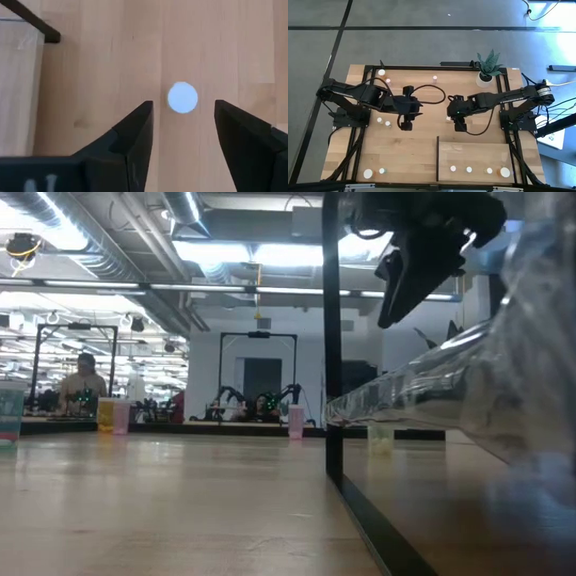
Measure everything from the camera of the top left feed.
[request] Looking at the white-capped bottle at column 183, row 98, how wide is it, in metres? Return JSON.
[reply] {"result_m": 0.027}
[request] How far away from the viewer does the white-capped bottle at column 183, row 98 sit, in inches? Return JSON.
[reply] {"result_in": 7.2}
